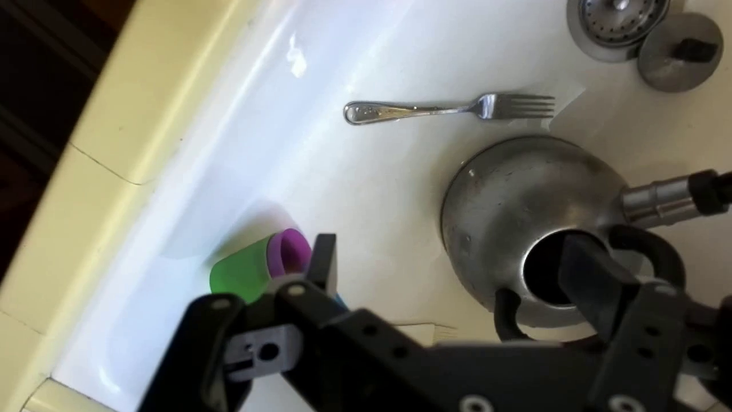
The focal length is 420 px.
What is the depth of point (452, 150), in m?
0.459
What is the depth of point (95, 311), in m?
0.363
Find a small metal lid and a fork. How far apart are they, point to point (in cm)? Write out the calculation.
Small metal lid: pixel (680, 55), depth ≈ 39.7 cm
Fork: pixel (412, 111), depth ≈ 44.3 cm
Offset across the image ≈ 25.2 cm
Depth offset = 44.3 - 39.7 = 4.6 cm
Straight-line distance = √(offset across the image² + depth offset²) = √(25.2² + 4.6²) = 25.6 cm
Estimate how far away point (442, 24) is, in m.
0.417
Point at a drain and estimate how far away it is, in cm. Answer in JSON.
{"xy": [620, 18], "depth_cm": 41.4}
